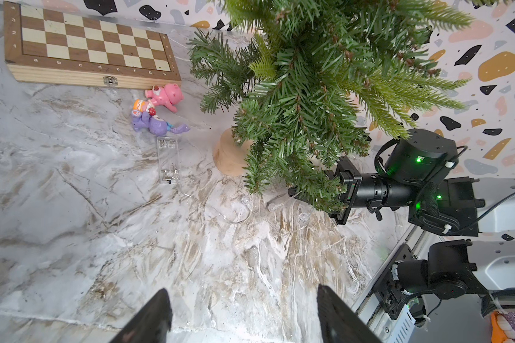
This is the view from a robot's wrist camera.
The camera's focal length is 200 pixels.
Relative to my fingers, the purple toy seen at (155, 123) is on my left.
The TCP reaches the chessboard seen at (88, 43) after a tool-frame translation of 0.264m left, 0.136m up and 0.337m forward.
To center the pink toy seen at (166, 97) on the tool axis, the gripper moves 0.148m left and 0.057m up.
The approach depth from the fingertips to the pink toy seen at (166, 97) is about 0.340m.
